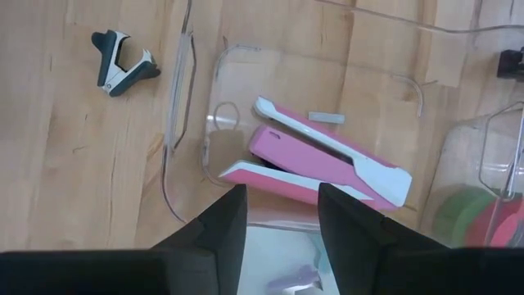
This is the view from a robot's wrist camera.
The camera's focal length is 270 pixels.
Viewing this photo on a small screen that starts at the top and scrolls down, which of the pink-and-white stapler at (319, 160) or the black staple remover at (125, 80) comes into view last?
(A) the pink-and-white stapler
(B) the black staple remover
A
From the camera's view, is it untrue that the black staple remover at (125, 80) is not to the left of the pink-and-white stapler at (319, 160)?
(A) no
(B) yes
B
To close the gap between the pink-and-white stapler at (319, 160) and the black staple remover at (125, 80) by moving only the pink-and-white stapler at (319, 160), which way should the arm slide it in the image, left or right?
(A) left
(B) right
A
